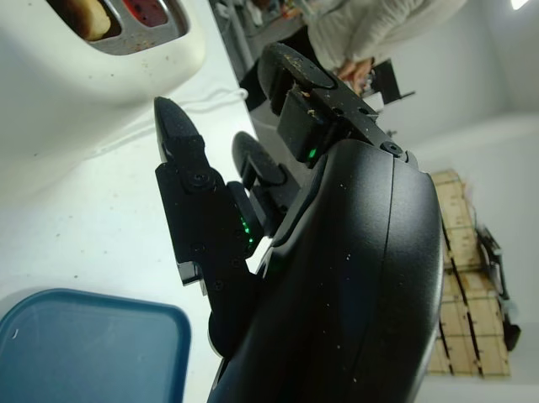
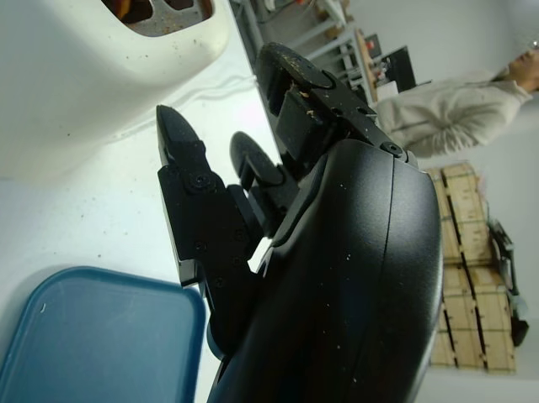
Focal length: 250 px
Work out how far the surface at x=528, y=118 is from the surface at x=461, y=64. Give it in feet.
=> 2.4
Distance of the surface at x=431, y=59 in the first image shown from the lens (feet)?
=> 7.9
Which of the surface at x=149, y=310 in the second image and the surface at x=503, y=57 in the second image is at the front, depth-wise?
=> surface at x=149, y=310 in the second image
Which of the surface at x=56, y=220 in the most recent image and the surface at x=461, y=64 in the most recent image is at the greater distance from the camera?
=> surface at x=461, y=64 in the most recent image
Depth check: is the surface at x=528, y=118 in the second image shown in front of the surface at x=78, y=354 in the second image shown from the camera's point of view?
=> No.
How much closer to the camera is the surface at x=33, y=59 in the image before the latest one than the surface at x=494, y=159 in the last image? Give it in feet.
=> 6.3
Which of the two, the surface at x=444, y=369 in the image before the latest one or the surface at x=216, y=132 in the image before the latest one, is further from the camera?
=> surface at x=444, y=369 in the image before the latest one
